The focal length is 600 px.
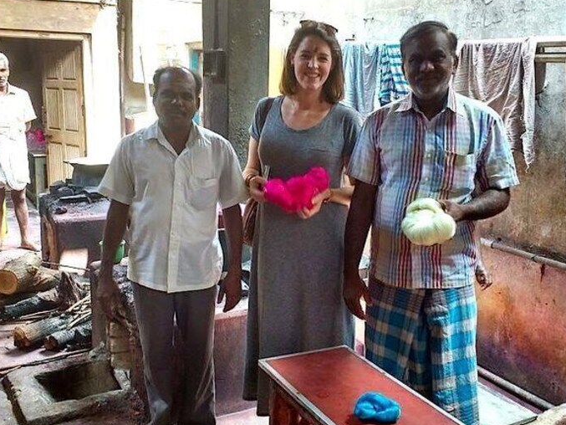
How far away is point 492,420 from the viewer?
384 centimetres

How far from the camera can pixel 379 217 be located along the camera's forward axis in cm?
259

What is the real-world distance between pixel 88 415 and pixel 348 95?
13.6 feet

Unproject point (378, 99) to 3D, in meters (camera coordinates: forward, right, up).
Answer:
(6.15, 0.98, 1.15)

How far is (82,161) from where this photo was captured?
284 inches

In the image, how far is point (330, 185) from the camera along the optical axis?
287cm

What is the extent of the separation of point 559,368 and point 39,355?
167 inches

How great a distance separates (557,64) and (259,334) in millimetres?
3273

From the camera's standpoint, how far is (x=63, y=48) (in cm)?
1007

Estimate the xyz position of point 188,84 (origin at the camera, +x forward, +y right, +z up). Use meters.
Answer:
(2.88, -0.45, 0.61)

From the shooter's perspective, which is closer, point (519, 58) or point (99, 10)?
point (519, 58)

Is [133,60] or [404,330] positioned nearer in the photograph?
[404,330]

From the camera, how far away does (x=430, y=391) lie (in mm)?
2567

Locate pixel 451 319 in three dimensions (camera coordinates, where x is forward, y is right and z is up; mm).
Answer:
(2471, 697, -440)

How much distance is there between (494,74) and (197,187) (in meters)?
2.90

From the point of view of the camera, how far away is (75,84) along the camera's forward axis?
32.3 feet

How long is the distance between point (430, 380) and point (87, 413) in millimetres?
2359

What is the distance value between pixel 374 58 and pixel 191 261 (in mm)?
3913

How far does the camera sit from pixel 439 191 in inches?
96.1

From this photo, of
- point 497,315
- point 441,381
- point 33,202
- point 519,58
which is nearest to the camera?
point 441,381

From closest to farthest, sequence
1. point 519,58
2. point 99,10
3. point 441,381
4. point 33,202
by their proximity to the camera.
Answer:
point 441,381
point 519,58
point 99,10
point 33,202

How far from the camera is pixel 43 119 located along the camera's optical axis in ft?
38.9

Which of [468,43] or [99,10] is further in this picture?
[99,10]
